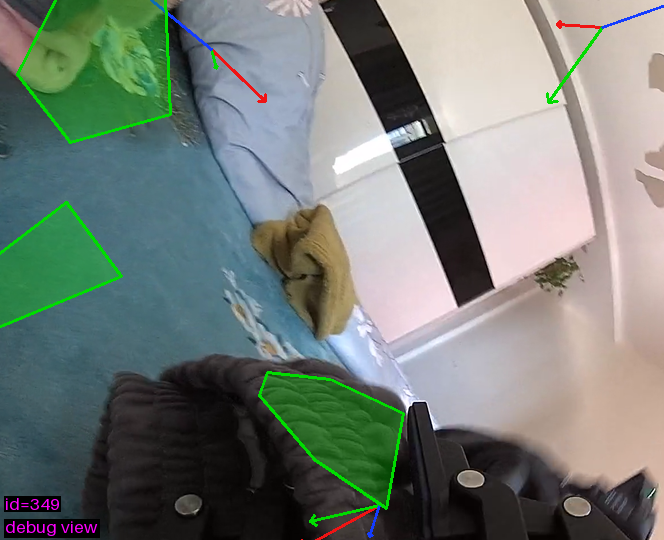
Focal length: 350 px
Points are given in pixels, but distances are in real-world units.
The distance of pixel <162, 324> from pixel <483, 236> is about 2.1 metres.
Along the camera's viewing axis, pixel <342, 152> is 1.8 metres out.
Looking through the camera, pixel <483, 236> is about 2.0 metres away.
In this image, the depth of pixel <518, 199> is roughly 2.0 metres.
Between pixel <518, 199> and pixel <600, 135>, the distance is 0.8 metres.
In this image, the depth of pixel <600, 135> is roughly 1.7 metres.
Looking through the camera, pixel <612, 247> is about 2.0 metres away.
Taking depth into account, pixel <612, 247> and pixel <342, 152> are 2.1 metres apart.
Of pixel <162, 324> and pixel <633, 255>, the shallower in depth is pixel <162, 324>.
